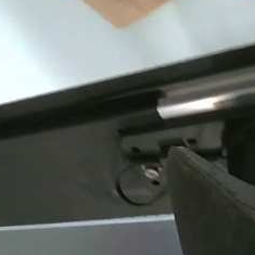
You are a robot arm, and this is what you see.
What's the distance to the spot at <8, 236> from the camera position?
Answer:
Looks like 17.3 inches.
What's the distance to the spot at <46, 27> from the camera position?
Answer:
Looks like 10.5 inches.
What's the distance to the spot at <73, 111> from the camera position?
Answer:
Looks like 12.5 inches.
What's the distance to the spot at <239, 245> from the camera position?
Answer:
Looks like 3.8 inches.
What's the distance to the spot at <144, 232> from the camera position?
Answer:
Looks like 15.7 inches.
What's the distance to the spot at <246, 252> from the camera position?
Answer:
Looks like 3.7 inches.
Is the spot at <59, 89> less than 30 inches out from the lens? True or false?
Answer:
true
